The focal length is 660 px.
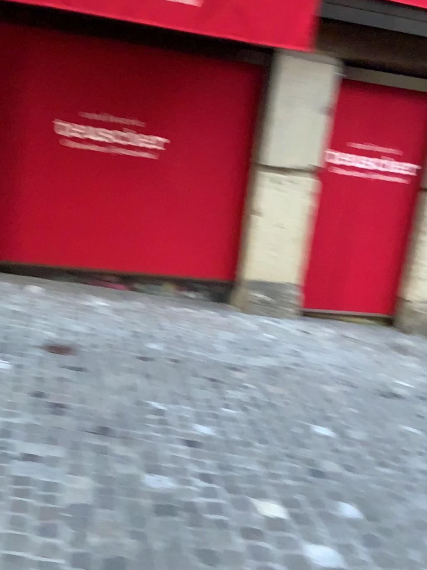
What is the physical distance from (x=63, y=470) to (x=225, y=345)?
2334 millimetres

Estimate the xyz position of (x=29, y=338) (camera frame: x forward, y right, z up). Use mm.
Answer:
(4105, -1145, -337)

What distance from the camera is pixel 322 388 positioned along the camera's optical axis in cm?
423

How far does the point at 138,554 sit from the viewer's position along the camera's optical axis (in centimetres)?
213

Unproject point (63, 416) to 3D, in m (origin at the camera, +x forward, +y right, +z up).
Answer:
(3.10, -0.71, -0.63)

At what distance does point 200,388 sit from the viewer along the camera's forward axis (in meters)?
3.85

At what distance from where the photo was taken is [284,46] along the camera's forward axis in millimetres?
4613

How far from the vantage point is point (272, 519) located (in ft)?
8.25

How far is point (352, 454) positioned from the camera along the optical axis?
10.8 feet

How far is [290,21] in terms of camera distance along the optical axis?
4.57 metres

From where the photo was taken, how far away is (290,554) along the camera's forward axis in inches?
90.4

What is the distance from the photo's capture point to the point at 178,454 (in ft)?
9.64

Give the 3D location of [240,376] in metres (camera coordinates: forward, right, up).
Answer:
(4.19, 0.18, -0.58)
